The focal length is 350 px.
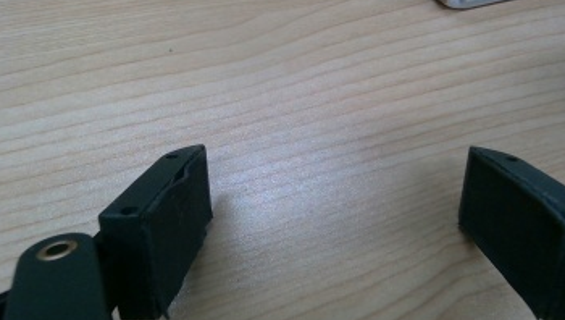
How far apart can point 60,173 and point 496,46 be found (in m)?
0.163

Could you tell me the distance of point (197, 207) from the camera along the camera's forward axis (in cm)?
8.4

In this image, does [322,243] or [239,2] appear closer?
[322,243]

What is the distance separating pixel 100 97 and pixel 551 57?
0.557ft

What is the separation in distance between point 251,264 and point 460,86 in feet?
0.314

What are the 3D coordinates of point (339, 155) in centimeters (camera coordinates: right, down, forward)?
(1.9, -0.1, 11.3)

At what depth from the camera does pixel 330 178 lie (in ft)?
0.360

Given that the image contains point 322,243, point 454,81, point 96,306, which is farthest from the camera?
point 454,81

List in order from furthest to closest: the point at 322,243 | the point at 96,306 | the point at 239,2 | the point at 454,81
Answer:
1. the point at 239,2
2. the point at 454,81
3. the point at 322,243
4. the point at 96,306

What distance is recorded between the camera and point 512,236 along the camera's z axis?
7.0 centimetres

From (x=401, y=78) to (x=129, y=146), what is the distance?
0.098 metres

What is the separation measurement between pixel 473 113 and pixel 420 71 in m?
0.024

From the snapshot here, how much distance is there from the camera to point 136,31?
0.468 feet

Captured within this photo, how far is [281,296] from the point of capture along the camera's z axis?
9.5cm

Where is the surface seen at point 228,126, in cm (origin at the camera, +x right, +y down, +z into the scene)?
(-1.8, -1.1, 12.0)

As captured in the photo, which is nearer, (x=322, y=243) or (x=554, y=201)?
(x=554, y=201)

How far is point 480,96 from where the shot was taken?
0.121 metres

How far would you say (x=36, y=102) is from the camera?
0.420ft

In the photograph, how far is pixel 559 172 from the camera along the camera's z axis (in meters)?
0.107

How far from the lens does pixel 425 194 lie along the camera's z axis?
10.6cm

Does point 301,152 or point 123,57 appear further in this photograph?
point 123,57

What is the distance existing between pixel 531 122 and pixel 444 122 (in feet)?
0.100

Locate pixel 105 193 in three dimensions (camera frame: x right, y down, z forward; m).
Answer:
(-0.054, 0.010, 0.111)
